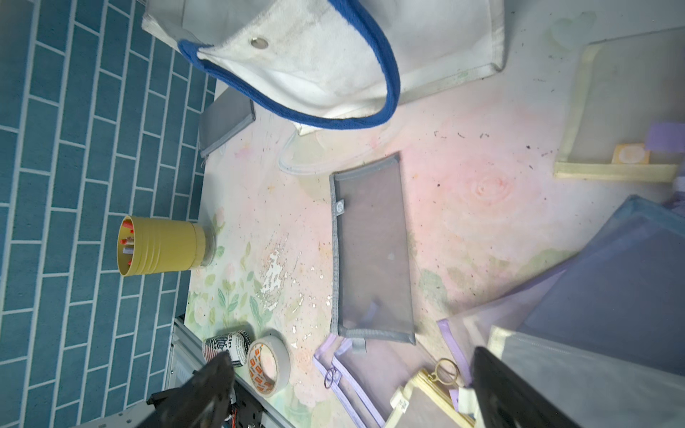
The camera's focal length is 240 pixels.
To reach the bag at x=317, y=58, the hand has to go left.
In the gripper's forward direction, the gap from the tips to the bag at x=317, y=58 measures 18 centimetres.
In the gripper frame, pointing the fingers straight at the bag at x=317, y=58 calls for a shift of 3 centimetres to the left and 11 centimetres up.
